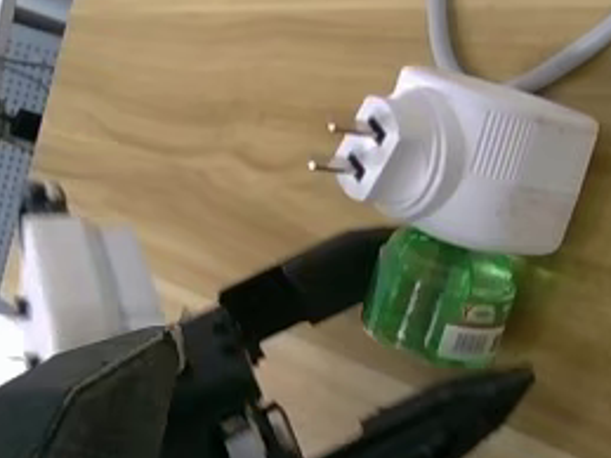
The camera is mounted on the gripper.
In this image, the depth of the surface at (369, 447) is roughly 24.9 centimetres.
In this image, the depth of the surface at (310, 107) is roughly 39.5 centimetres.
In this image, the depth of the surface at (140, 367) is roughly 9.5 centimetres.
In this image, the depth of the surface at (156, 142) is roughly 49.5 centimetres.
